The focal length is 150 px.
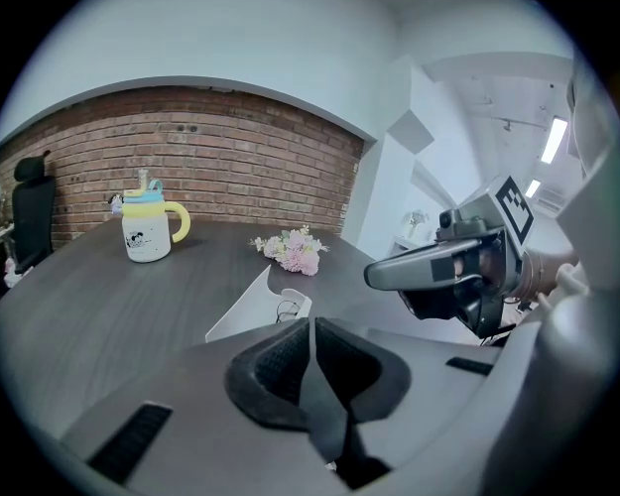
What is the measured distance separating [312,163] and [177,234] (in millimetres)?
813

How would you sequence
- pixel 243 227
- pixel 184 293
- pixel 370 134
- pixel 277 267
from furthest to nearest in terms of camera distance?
1. pixel 370 134
2. pixel 243 227
3. pixel 277 267
4. pixel 184 293

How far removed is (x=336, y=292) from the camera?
1.116 ft

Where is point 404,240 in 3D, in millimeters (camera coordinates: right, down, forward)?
(927, -72, 1334)

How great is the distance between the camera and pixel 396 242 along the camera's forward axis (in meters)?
1.424

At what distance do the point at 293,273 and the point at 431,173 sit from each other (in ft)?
5.722

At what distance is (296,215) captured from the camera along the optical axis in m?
0.947

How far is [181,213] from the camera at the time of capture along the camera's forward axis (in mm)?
310

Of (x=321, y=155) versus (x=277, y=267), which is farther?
(x=321, y=155)

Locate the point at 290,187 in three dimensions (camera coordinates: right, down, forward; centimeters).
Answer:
(-11.9, -36.1, 85.7)

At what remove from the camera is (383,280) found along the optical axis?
124 mm

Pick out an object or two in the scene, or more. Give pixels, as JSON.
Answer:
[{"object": "case", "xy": [250, 307]}]

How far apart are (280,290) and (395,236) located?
1.480 meters

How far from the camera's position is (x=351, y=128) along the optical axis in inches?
29.97

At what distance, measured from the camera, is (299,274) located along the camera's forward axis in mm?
379

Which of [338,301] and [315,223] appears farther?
[315,223]

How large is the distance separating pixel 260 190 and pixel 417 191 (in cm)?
161.4

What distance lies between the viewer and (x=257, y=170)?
0.737 meters
